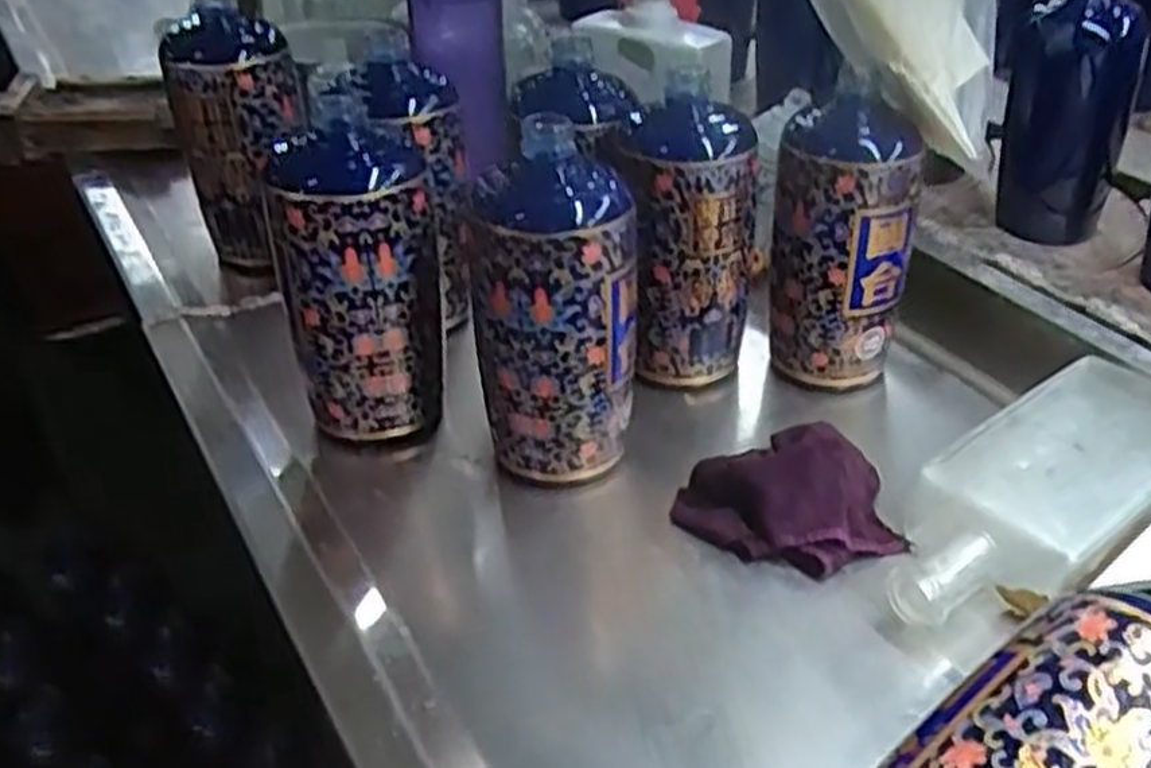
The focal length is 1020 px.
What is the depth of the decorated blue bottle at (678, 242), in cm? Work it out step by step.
Opposite edges: (678, 97), (711, 384)
Real size ≈ 17.2 cm
Apparent size = √((711 − 678)² + (384 − 97)²) = 289 px
Depth = focal length × real size / apparent size = 1020 × 17.2 / 289 = 60.7 cm
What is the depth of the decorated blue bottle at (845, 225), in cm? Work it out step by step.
Opposite edges: (858, 92), (825, 390)
Real size ≈ 18.0 cm
Apparent size = √((858 − 825)² + (390 − 92)²) = 300 px
Depth = focal length × real size / apparent size = 1020 × 18.0 / 300 = 61.2 cm
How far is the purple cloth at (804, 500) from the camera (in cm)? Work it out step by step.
Opposite edges: (676, 526), (864, 455)
Real size ≈ 10.3 cm
Apparent size = √((864 − 676)² + (526 − 455)²) = 201 px
Depth = focal length × real size / apparent size = 1020 × 10.3 / 201 = 52.3 cm
